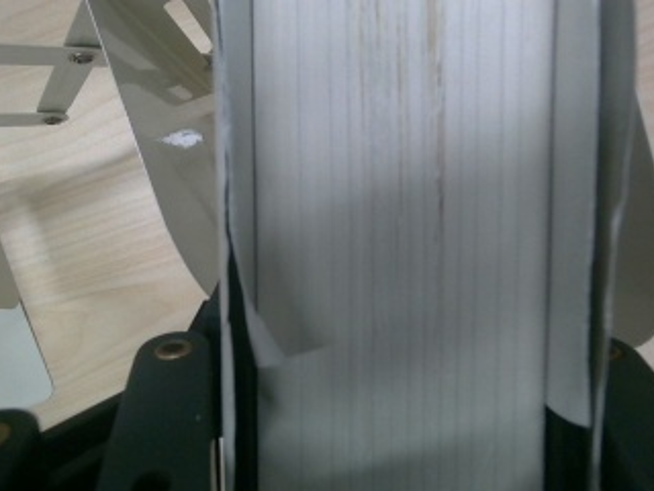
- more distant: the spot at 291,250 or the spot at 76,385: The spot at 76,385
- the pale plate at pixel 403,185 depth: 0.06m
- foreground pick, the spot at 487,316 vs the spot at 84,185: The spot at 487,316
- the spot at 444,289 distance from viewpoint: 0.06m
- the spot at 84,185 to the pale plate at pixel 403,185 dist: 0.25m
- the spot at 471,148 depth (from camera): 0.06m
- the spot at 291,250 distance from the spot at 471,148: 0.03m
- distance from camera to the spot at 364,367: 0.06m
